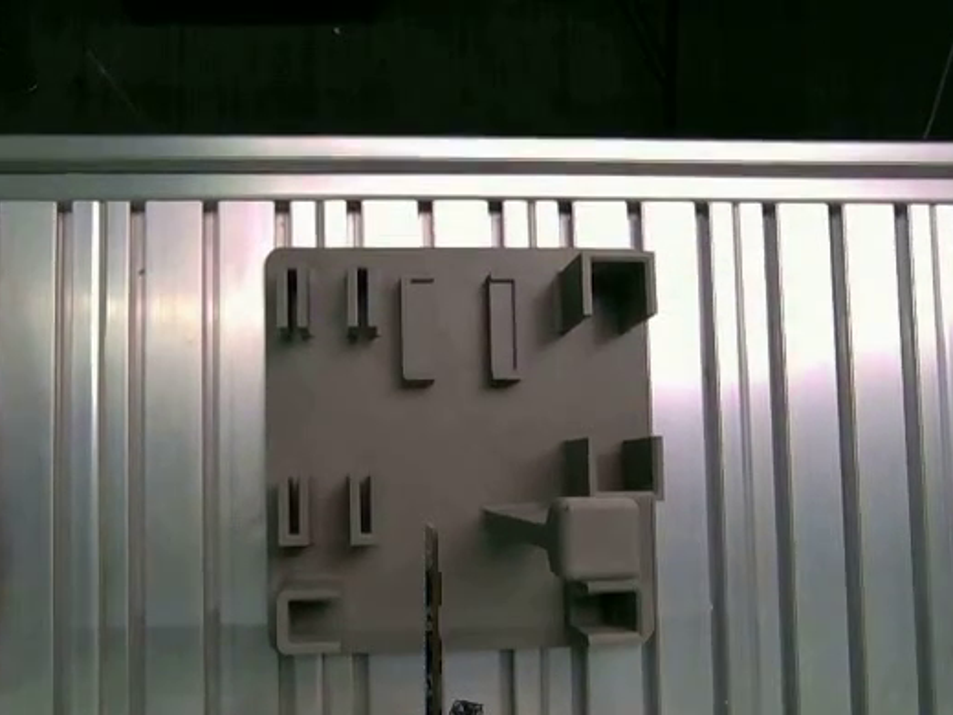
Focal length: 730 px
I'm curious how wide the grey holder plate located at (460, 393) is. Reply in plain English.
For the grey holder plate located at (460, 393), the width is 19.9 centimetres.

